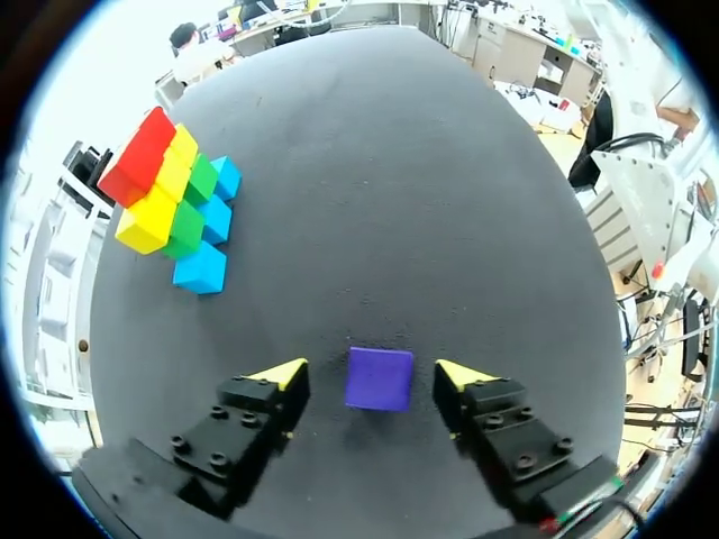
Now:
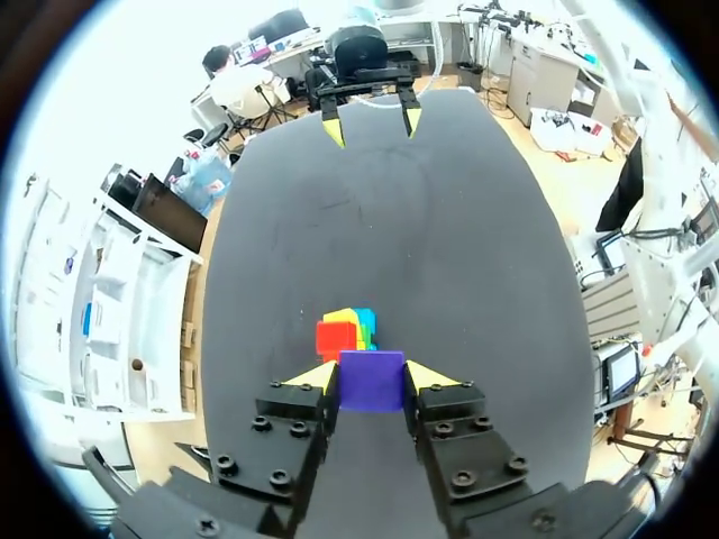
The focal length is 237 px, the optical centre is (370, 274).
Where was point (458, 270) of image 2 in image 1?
[360, 119]
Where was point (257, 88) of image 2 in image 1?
[217, 63]
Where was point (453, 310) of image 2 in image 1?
[346, 155]
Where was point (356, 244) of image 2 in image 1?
[245, 122]
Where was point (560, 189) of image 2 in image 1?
hidden
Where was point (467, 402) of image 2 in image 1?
on the gripper
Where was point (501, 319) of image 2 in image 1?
[428, 164]
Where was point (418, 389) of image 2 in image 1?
on the gripper
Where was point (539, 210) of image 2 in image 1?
[478, 86]
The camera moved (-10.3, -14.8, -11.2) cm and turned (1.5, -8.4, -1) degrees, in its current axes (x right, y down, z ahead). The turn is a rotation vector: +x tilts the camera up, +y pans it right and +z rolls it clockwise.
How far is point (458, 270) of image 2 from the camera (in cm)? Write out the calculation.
Match in image 1: (360, 119)
Lens distortion: too large to triangulate
Estimated depth ≈ 32.1 cm
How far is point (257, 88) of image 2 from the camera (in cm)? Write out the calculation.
Match in image 1: (217, 63)
Lens distortion: too large to triangulate
Estimated depth ≈ 120.8 cm
